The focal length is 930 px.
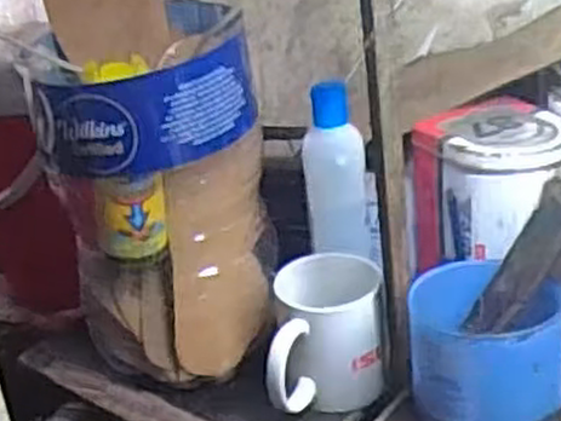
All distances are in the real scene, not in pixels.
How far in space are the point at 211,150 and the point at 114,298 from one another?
0.146 m

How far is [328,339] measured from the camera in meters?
0.686

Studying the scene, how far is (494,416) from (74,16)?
434mm

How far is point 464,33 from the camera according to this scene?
94.9 centimetres

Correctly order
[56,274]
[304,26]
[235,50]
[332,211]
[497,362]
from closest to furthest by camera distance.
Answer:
1. [497,362]
2. [235,50]
3. [332,211]
4. [56,274]
5. [304,26]

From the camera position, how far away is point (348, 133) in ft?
2.348

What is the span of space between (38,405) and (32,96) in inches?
14.91

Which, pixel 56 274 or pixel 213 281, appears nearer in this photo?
pixel 213 281

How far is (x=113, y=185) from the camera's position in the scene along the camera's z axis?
65.2 cm

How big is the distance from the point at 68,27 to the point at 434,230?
32.8 centimetres

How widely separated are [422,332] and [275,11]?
56.4cm

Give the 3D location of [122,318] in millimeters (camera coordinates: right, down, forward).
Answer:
(-125, 86, 727)

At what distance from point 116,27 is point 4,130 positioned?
19.5cm

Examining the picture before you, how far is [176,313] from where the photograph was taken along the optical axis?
71.7cm

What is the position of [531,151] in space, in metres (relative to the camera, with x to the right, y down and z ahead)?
(0.175, -0.041, 0.666)

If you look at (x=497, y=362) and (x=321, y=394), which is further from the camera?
(x=321, y=394)

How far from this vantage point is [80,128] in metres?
0.622

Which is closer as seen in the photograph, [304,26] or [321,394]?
[321,394]

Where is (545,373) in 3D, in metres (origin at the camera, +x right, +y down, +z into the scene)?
(0.169, 0.104, 0.595)

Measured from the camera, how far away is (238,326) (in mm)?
737

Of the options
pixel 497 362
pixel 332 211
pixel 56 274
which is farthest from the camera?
pixel 56 274

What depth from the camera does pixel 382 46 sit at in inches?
22.72

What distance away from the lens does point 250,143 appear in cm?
70.9
